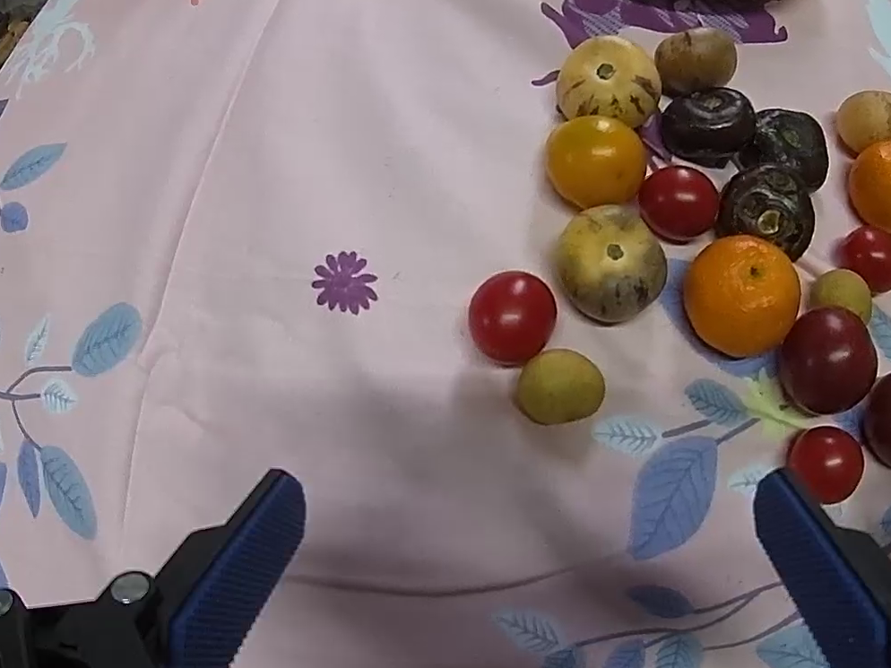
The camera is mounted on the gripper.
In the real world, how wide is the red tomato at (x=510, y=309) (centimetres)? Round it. 3 cm
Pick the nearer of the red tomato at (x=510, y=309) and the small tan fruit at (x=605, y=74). the red tomato
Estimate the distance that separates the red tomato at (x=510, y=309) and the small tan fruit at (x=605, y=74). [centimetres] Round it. 11 cm
